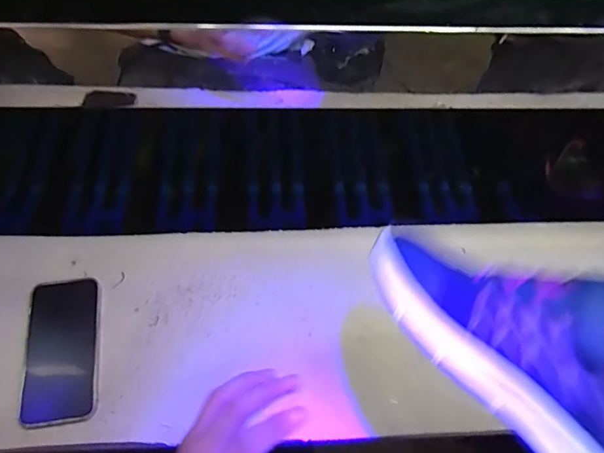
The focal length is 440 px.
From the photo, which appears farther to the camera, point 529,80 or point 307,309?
point 529,80

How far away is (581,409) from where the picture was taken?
0.813 feet

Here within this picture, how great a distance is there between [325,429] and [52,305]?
35.2 centimetres

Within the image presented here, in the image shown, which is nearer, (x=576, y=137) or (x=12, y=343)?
(x=12, y=343)

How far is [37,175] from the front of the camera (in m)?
0.682

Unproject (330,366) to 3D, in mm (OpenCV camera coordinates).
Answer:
(32, 165, 517)

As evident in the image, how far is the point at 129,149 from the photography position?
0.691m

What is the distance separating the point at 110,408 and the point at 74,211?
0.324 metres

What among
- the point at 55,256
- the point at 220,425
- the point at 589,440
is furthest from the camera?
the point at 55,256

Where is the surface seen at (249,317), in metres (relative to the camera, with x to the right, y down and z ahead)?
(-0.066, 0.113, 0.535)

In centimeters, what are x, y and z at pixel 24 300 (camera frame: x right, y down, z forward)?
(-33.3, 8.8, 49.9)

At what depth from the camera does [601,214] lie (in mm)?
673

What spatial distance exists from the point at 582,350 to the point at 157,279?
1.455 ft

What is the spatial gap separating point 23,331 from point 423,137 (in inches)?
25.88

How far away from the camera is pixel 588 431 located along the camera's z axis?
24.3cm

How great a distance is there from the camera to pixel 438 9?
355mm

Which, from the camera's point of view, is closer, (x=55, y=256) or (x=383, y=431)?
(x=383, y=431)

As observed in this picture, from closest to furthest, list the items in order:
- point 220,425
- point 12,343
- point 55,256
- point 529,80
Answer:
1. point 220,425
2. point 12,343
3. point 55,256
4. point 529,80

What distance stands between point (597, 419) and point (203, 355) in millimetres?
385

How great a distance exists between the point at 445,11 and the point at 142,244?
0.427 m

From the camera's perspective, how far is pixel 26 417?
441mm

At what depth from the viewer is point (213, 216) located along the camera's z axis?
67.2 centimetres

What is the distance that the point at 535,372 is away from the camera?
0.262m
